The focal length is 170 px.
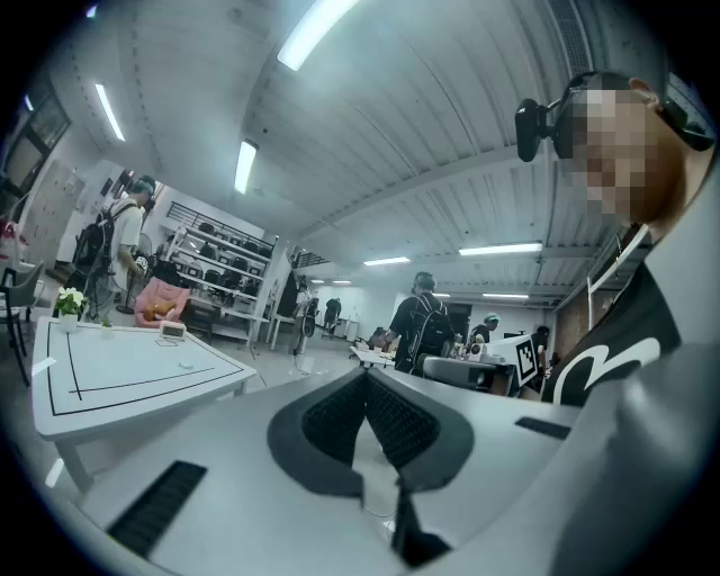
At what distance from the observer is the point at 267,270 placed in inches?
142.06

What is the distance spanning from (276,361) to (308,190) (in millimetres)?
3089

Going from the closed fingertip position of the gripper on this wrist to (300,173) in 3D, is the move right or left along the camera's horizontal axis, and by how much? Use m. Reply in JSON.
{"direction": "left", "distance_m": 0.927}

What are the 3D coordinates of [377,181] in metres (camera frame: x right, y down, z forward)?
(0.197, -1.428, 2.096)

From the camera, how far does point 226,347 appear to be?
8.224 feet

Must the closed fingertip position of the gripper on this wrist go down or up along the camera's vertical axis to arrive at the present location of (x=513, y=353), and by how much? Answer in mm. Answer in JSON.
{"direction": "down", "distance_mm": 42}

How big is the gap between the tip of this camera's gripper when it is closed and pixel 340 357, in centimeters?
483.8

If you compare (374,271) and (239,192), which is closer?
(239,192)

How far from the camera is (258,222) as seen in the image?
12.723ft

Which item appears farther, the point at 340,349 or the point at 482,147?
the point at 340,349

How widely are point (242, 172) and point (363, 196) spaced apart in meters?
1.78

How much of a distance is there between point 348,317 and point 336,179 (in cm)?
418.6

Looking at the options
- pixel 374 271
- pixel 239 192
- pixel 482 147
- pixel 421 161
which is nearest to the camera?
pixel 482 147

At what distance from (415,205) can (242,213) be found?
3981 mm

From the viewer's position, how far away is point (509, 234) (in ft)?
7.42

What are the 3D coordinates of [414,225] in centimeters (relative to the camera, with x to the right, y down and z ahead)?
(91.0, -107.8, 283.9)

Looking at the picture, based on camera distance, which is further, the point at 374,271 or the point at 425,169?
the point at 374,271

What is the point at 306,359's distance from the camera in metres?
3.50

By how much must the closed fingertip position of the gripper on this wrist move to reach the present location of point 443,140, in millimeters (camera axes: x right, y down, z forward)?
(794, -1510, 1172)

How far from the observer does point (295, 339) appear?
3572 mm

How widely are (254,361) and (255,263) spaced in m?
2.19

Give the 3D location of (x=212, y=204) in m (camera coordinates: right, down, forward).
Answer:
(-3.700, -2.026, 3.118)

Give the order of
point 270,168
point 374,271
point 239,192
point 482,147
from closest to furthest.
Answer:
point 482,147
point 270,168
point 239,192
point 374,271

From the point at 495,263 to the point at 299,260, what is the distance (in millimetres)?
5890

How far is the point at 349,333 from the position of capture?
544.2 cm

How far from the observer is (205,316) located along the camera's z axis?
2.29 metres

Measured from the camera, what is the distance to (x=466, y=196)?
1889mm
